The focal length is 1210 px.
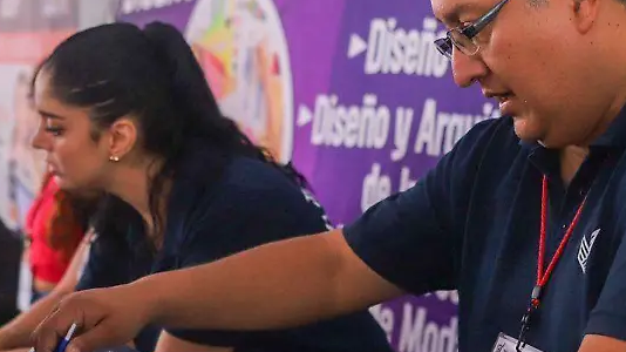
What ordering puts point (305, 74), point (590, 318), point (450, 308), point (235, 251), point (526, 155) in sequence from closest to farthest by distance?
1. point (590, 318)
2. point (526, 155)
3. point (235, 251)
4. point (450, 308)
5. point (305, 74)

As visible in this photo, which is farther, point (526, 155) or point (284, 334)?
point (284, 334)

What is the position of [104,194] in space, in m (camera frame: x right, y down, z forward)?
(-0.43, 0.04, 2.52)

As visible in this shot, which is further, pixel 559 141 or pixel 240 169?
pixel 240 169

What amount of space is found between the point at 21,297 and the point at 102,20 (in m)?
1.88

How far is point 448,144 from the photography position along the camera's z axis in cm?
297

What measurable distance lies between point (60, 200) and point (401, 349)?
1.07 m

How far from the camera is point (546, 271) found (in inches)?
58.4

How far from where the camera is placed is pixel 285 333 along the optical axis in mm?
2132

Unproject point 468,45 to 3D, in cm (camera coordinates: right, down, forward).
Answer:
(19, -16, 149)

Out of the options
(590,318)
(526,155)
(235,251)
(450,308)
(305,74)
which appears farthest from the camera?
(305,74)

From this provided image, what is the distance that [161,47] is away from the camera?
2.38 metres

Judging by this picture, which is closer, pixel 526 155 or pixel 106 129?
pixel 526 155

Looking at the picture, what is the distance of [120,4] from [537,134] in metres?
3.55

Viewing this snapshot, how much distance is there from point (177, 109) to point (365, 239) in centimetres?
62

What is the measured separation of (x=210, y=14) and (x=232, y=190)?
6.98 feet

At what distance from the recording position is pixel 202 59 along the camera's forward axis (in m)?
4.24

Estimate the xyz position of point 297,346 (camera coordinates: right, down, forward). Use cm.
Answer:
(-3, 30, 215)

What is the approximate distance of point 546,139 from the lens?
4.86 feet

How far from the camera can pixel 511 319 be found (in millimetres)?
1540

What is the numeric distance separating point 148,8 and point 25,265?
2.32 m

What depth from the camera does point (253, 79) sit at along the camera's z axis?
3.87 meters

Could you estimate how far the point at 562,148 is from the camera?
1541 mm
